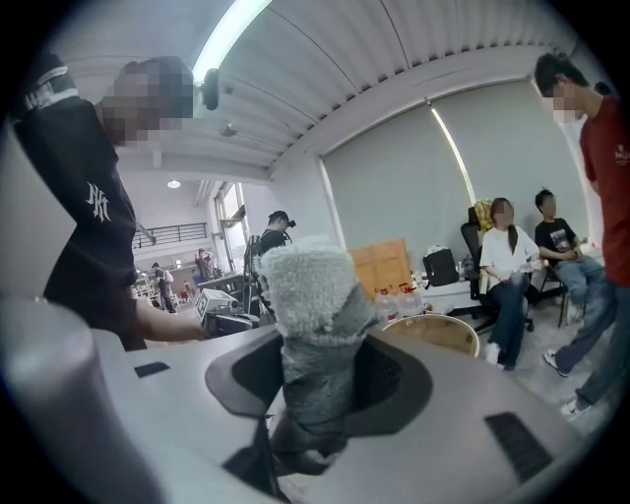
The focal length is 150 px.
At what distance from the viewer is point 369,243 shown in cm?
208.4

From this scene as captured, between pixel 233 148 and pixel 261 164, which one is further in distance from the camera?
pixel 261 164

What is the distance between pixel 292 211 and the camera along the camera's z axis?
2.70 m

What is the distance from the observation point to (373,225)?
2.02 metres

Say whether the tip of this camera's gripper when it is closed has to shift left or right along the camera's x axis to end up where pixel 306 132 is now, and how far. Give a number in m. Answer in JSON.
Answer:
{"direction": "left", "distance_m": 0.197}

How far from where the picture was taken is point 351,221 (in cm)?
220.7

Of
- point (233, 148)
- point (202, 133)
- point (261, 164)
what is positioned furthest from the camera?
point (261, 164)

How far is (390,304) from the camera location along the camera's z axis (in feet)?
5.08

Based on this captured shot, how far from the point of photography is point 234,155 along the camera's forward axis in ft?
6.55

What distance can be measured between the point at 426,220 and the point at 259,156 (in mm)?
2784

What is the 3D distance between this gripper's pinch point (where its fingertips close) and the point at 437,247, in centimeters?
204.8

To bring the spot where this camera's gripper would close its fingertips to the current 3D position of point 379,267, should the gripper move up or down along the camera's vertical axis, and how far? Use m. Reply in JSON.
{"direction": "down", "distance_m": 0.131}

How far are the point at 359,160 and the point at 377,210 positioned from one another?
81.5 cm

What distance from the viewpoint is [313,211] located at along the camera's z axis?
2415mm

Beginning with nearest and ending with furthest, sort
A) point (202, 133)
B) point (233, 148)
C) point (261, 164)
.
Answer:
point (202, 133) → point (233, 148) → point (261, 164)

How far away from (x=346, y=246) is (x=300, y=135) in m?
1.95

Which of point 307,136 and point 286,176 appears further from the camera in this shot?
point 286,176

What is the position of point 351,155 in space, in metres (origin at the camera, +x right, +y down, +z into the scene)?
(0.503, -1.520, 2.058)

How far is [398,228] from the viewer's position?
183.0 cm

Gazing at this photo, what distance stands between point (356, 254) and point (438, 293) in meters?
1.12

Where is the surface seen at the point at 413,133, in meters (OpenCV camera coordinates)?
(1.271, -1.610, 1.493)

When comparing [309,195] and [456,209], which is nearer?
[456,209]

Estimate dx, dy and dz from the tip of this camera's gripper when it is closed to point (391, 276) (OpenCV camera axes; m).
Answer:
(0.895, 0.236, 1.632)

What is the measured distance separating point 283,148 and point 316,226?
4.942 ft

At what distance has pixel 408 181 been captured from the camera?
1.67m

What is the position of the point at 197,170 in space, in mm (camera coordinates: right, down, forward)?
(-1852, -1246, 1728)

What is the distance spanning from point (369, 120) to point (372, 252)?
6.096 ft
